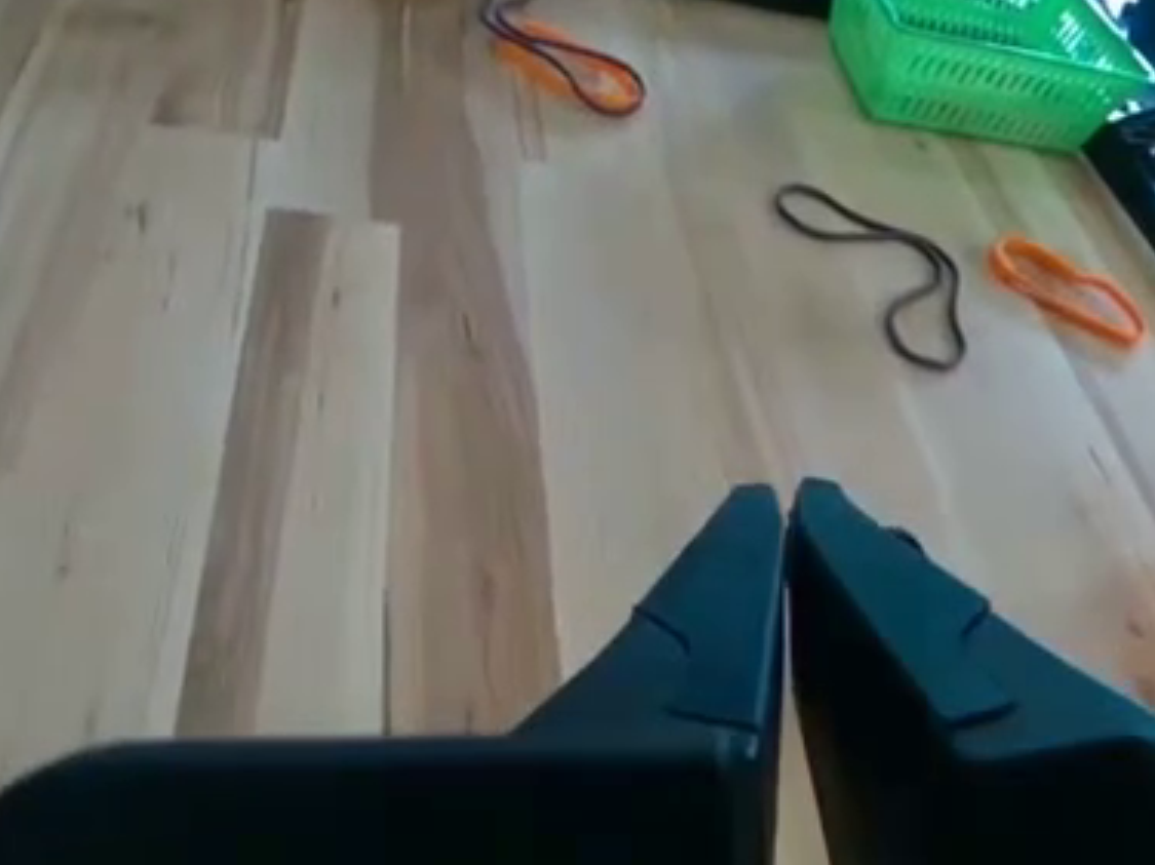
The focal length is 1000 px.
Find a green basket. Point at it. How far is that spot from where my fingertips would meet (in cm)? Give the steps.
Where the fingertips would meet: pixel (798, 522), depth ≈ 10.9 cm
Green basket: pixel (984, 56), depth ≈ 47.7 cm
Ahead = object depth - fingertip depth = 47.7 - 10.9 = 36.8 cm
Right of the fingertips ≈ 12.5 cm
Down from the fingertips ≈ -15.9 cm
Total distance = √(ahead² + right² + down²) = √(36.8² + 12.5² + (-15.9)²) = 42.0 cm
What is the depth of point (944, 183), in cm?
48.5
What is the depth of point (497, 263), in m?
0.354
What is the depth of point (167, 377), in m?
0.282
